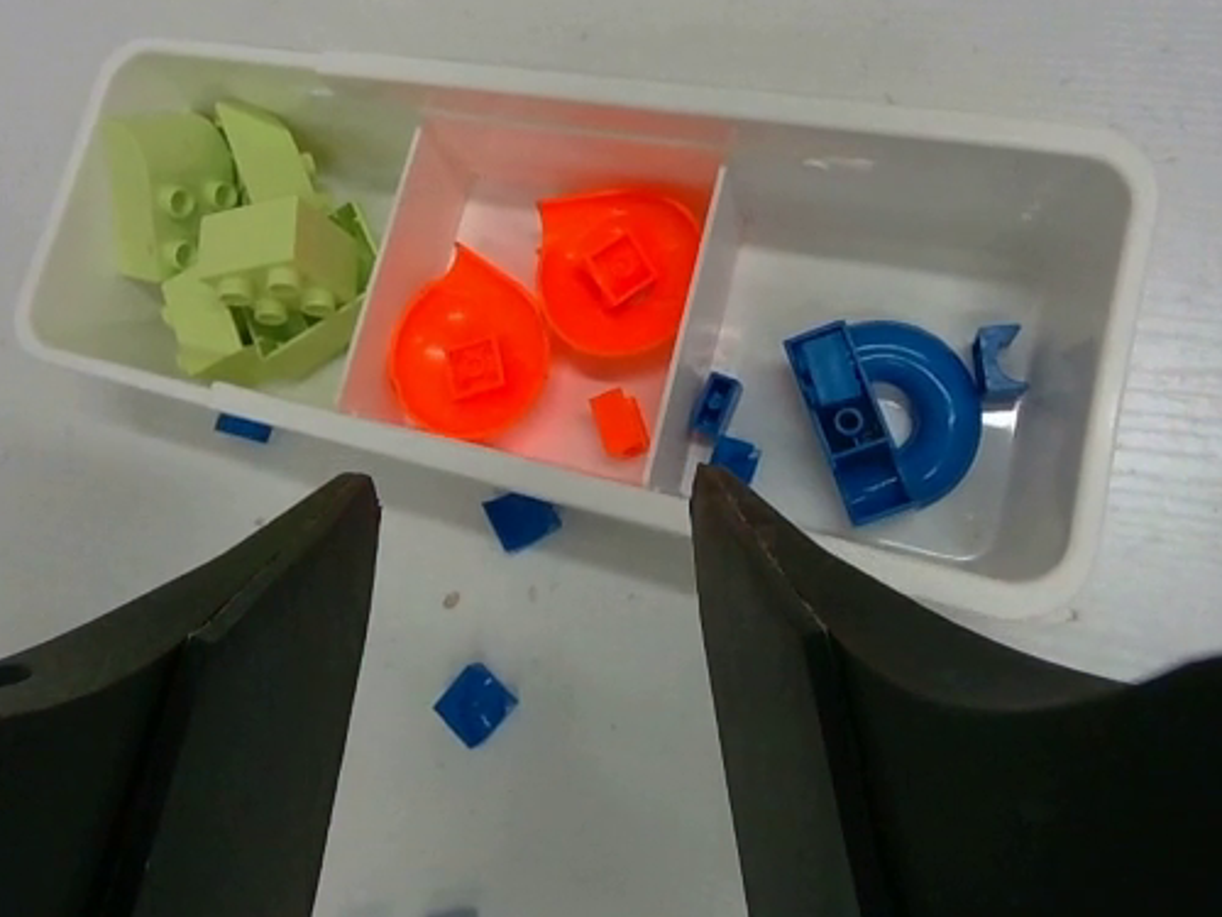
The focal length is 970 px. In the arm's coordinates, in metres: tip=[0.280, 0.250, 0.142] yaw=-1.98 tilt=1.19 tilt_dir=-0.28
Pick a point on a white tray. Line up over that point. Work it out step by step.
White tray: at (612, 91)
Going straight down, the gripper lands at: (631, 534)
Gap right in the image ≈ 0.000 m
Gap up in the image ≈ 0.103 m
Image right, in the arm's axes = (cos(yaw), sin(yaw)) = (cos(-1.98), sin(-1.98)) = (-0.398, -0.917)
Image up, in the arm's axes = (-sin(yaw), cos(yaw)) = (0.917, -0.398)
Move = gap right × image right + gap up × image up = 0.000 × (-0.398, -0.917) + 0.103 × (0.917, -0.398) = (0.094, -0.041) m
Goal = tip + move = (0.280, 0.250) + (0.094, -0.041) = (0.374, 0.209) m
Distance to move = √(0.094² + (-0.041)²) = 0.103 m
Lined up already (within 0.02 m)? 0.103 ≥ 0.02, so no
